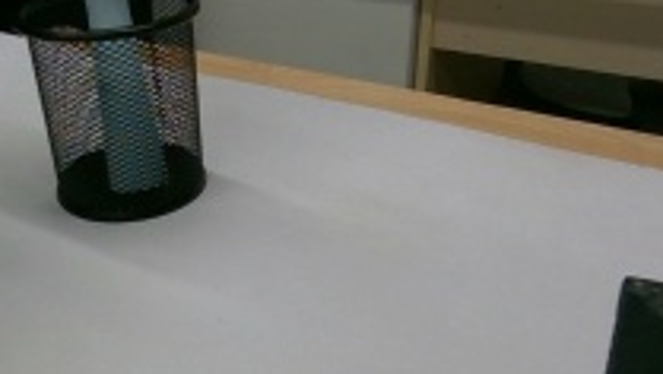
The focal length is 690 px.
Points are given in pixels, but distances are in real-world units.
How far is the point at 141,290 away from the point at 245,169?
122mm

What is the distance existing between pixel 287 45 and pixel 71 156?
4.680 feet

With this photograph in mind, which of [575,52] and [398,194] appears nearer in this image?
[398,194]

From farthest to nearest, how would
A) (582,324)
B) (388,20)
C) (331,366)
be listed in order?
1. (388,20)
2. (582,324)
3. (331,366)

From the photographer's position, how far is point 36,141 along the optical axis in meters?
0.428

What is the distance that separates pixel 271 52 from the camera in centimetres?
174.7

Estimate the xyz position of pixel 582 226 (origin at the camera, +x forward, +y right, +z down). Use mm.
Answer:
(345, 116, 20)

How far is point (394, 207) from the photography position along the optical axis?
35.7cm

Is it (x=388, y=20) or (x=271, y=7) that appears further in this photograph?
(x=271, y=7)

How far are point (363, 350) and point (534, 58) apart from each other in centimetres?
132.6

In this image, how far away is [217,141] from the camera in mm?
429

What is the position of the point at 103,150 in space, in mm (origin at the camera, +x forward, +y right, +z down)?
(324, -110, -18)

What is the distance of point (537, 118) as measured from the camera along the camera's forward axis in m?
0.506

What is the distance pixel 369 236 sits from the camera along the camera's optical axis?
334mm

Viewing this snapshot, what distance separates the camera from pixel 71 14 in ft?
1.153

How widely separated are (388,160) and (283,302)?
0.146 m

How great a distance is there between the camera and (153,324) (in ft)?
0.885

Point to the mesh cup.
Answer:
[122,106]
